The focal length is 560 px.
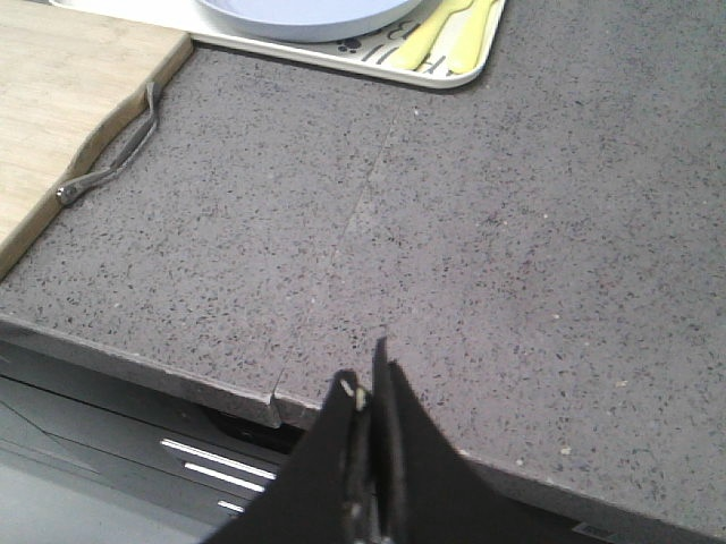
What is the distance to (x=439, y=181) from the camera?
36.3 cm

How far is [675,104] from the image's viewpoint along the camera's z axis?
0.41 m

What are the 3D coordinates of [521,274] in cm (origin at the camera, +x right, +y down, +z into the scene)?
(9.3, 0.9, 32.1)

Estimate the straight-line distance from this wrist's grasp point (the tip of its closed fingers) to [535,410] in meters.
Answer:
0.18

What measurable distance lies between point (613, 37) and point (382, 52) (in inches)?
7.44

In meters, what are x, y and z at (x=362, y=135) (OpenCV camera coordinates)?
(0.002, -0.086, 0.389)

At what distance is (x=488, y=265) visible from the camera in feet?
1.06

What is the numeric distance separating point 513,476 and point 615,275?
0.13m

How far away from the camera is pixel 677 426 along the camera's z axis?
0.27 m

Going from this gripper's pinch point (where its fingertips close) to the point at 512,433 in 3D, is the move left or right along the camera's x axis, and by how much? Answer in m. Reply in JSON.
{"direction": "right", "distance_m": 0.070}

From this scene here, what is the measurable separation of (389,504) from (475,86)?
387 millimetres

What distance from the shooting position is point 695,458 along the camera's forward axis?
0.26 m

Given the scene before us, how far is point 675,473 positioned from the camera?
0.841ft

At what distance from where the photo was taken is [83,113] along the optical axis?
1.252ft

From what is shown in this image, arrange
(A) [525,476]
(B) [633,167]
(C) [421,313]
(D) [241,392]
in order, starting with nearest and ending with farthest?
(A) [525,476] < (D) [241,392] < (C) [421,313] < (B) [633,167]

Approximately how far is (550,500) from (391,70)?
29.7cm

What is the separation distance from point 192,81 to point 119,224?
0.467 ft

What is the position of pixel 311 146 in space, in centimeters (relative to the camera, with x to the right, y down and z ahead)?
(-3.3, -7.7, 38.3)

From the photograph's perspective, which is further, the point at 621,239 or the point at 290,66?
the point at 290,66

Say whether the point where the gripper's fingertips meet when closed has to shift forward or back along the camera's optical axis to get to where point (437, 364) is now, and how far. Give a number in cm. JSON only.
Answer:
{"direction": "forward", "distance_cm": 17.2}

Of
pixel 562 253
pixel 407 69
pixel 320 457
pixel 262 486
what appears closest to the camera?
pixel 320 457

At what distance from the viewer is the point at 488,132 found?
39.0cm

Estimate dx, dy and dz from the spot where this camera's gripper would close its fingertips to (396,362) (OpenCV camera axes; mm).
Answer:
(16, 22, 173)

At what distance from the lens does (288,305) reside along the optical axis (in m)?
0.31

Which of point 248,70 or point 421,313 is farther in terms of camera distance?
point 248,70

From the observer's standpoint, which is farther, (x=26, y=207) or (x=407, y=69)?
(x=407, y=69)

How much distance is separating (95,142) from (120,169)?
0.03 meters
